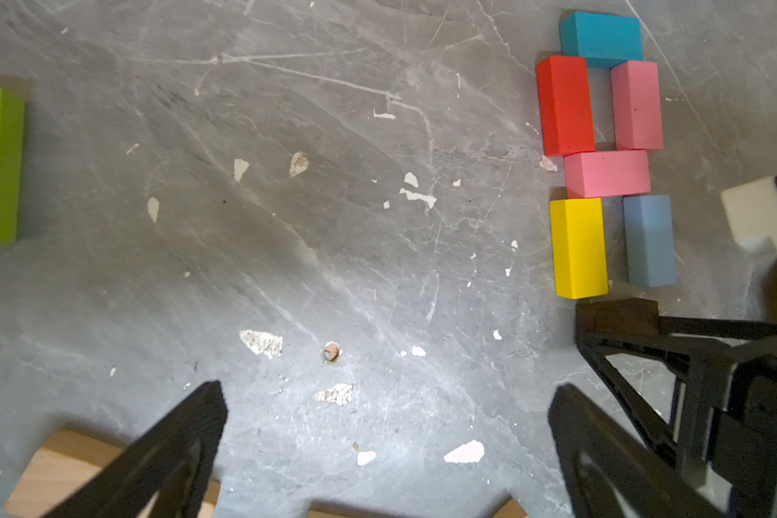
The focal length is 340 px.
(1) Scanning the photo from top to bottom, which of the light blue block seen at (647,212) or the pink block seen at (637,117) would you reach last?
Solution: the light blue block
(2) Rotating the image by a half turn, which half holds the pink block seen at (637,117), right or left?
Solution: left
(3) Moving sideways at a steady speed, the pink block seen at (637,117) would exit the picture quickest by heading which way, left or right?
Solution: right
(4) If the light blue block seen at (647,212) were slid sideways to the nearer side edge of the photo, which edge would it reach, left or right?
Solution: right
